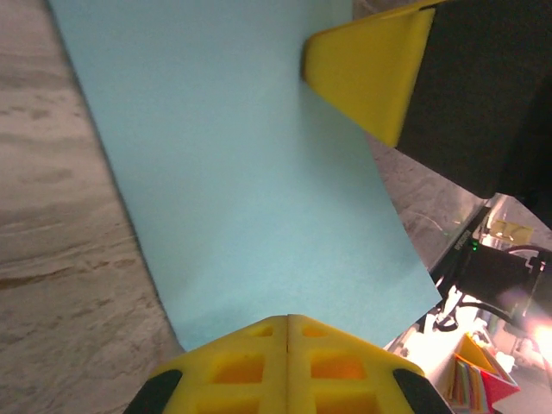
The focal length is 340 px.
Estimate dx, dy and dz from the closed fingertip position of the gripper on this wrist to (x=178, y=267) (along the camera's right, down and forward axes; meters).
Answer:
(-0.031, -0.017, 0.006)

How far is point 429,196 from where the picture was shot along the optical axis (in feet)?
0.849

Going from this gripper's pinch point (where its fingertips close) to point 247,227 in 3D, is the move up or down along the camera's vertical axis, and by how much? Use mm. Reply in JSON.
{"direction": "up", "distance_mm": 28}

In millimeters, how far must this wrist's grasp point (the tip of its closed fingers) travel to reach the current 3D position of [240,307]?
33

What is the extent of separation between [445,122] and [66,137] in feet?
0.295

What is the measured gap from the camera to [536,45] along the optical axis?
0.247ft

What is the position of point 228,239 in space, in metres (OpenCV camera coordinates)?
(-0.017, 0.010, 0.110)

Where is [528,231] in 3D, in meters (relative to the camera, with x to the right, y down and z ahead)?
(0.377, 0.037, 0.509)

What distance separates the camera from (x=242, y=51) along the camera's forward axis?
9.3cm

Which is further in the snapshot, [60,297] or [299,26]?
[299,26]

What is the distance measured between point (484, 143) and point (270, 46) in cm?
6.6

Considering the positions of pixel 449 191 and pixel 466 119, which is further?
pixel 449 191

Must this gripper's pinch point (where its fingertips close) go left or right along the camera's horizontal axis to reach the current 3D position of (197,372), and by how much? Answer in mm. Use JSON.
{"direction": "left", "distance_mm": 17}

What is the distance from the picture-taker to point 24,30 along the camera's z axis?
0.191ft

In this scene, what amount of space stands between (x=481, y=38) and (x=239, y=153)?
0.068 metres

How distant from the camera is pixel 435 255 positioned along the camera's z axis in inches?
13.02

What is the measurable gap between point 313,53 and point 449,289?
1.118 ft

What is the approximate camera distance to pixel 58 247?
73mm

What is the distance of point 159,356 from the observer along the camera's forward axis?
0.104 metres

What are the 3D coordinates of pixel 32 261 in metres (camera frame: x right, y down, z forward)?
(-0.052, 0.011, 0.070)

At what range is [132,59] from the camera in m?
0.073

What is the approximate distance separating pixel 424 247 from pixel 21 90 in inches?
11.60

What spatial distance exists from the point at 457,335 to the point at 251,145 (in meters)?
0.692

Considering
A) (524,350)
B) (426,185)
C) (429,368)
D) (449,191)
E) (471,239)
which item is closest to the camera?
(426,185)

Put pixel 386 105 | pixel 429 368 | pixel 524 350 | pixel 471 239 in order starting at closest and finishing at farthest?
1. pixel 386 105
2. pixel 471 239
3. pixel 429 368
4. pixel 524 350

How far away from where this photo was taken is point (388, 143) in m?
0.096

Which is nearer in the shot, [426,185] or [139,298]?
[139,298]
